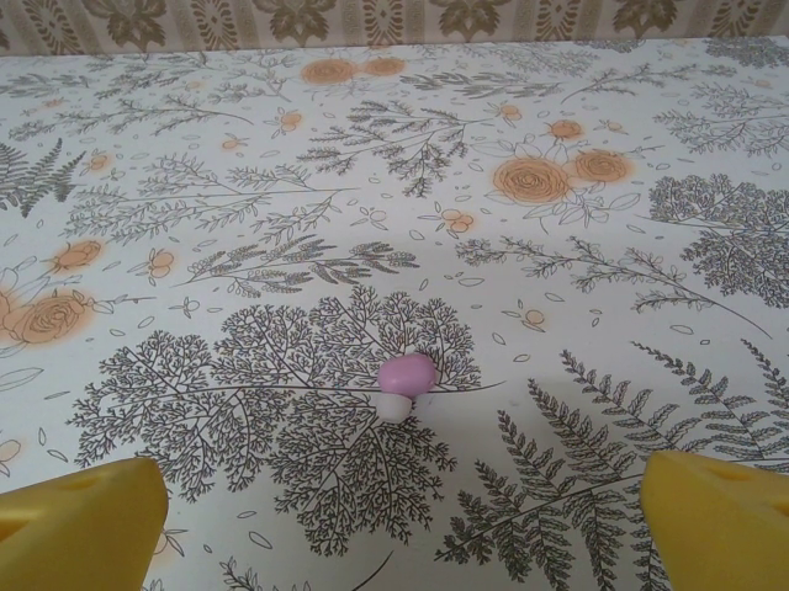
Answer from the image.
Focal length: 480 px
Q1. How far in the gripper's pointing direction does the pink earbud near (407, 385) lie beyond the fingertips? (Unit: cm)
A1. 7.2 cm

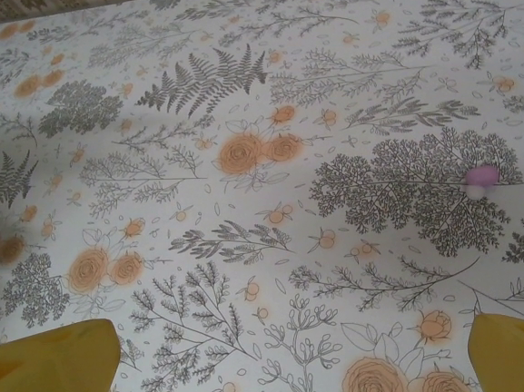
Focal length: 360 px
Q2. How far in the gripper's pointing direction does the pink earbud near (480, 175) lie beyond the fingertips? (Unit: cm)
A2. 16.1 cm

